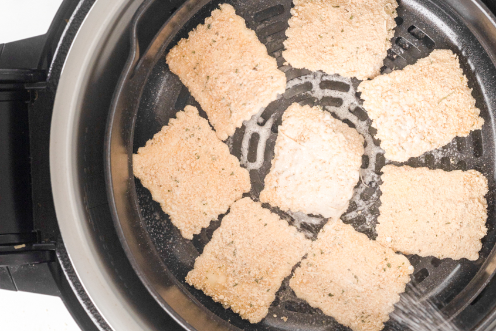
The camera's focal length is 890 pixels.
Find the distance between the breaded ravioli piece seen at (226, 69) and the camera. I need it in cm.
46.3 cm
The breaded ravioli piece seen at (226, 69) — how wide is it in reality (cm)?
5.5 cm
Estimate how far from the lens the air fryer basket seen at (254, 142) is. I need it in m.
0.472 m
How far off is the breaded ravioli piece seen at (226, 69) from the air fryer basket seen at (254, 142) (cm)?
4.1 cm
